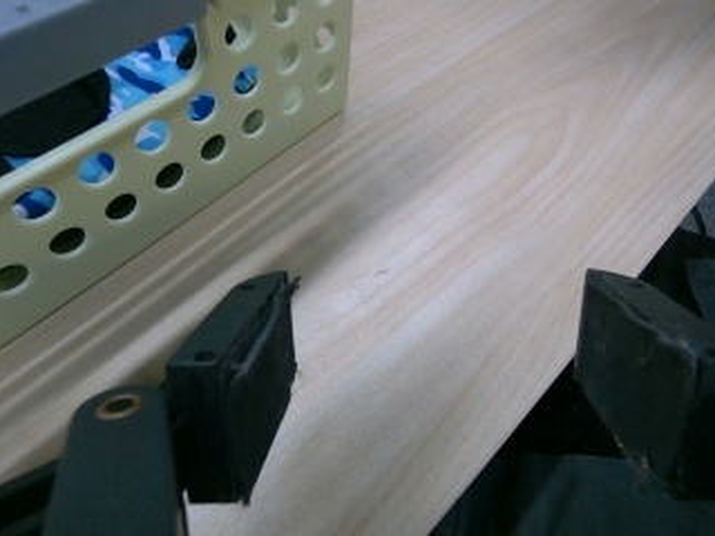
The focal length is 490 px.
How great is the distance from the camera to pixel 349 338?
0.139 metres

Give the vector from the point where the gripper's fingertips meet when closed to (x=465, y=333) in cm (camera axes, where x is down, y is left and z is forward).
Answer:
(1.2, -1.2, 2.8)

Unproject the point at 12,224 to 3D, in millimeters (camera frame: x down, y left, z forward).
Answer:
(-9, 73, 110)

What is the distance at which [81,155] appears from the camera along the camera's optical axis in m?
0.109

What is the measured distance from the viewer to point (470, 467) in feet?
0.401

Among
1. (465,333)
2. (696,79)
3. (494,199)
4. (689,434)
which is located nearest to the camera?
(689,434)

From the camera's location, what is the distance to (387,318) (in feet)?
0.467

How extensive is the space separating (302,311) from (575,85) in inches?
5.92

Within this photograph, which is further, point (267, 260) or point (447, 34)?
point (447, 34)

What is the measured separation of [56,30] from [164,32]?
18mm

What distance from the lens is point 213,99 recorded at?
13.0cm

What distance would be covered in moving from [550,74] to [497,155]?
2.22 inches

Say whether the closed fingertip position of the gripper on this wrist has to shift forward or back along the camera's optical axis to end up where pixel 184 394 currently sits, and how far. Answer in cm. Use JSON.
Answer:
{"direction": "back", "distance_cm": 5.1}

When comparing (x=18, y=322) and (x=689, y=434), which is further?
(x=18, y=322)

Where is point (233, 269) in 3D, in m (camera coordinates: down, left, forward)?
(0.000, 0.037, 0.149)

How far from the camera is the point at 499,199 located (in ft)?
0.544

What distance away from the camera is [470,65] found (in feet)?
0.658

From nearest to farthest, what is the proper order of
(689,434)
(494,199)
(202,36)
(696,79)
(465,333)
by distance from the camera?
(689,434) → (202,36) → (465,333) → (494,199) → (696,79)

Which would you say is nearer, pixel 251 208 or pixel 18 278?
pixel 18 278

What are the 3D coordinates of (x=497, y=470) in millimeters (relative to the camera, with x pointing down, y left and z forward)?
(92, -64, 215)

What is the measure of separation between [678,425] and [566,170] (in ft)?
0.419

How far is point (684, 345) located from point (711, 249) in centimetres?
26.2

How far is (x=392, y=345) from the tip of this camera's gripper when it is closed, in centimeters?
3.1

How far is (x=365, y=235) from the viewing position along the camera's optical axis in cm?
15.6

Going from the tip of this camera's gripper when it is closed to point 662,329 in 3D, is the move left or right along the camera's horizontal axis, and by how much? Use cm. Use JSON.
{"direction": "right", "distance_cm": 2.6}

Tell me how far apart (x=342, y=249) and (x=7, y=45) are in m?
0.095

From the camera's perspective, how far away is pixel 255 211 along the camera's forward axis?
0.159 metres
